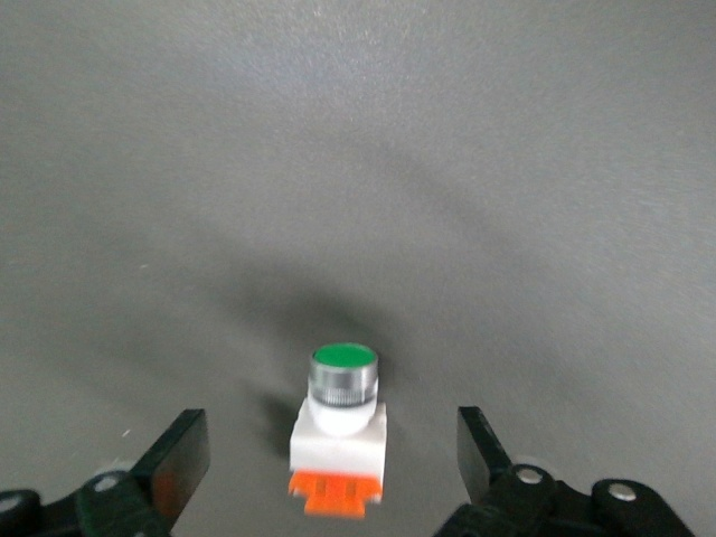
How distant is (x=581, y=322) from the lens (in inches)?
7.14

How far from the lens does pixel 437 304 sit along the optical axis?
0.600ft

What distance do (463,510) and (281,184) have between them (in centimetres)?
13.1

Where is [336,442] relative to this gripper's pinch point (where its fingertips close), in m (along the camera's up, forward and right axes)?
(-0.004, 0.005, 0.000)

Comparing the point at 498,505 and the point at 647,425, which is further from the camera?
the point at 647,425

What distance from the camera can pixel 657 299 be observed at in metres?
0.18

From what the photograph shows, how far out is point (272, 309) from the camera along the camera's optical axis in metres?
0.19

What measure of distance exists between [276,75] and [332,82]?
21 mm

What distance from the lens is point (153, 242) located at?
0.598 ft

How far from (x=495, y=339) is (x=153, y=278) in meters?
0.15

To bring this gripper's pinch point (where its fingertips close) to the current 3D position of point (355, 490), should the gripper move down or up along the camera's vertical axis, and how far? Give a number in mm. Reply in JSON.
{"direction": "down", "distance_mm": 24}

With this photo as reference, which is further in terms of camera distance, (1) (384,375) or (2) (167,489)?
(1) (384,375)

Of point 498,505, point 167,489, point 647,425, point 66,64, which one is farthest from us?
point 647,425

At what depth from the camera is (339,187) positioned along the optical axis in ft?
0.57

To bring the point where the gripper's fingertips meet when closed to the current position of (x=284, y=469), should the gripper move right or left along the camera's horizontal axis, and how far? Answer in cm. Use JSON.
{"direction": "left", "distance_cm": 2.7}

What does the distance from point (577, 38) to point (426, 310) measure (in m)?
0.12

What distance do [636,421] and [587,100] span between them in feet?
0.46

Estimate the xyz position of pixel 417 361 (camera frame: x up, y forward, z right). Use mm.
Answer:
(-39, 190, 25)

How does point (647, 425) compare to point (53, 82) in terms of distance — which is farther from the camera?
point (647, 425)

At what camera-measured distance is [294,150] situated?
17.0 cm

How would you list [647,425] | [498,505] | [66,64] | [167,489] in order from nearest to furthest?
[498,505]
[167,489]
[66,64]
[647,425]

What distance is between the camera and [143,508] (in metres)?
0.09

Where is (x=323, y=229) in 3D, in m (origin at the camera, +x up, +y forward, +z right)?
(0.018, 0.177, -0.015)

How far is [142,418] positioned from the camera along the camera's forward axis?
204 mm

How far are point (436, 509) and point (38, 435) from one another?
0.647 feet

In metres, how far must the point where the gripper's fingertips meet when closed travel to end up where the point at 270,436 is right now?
0.05

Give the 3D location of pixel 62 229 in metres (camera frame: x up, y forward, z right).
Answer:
(0.018, 0.183, -0.128)
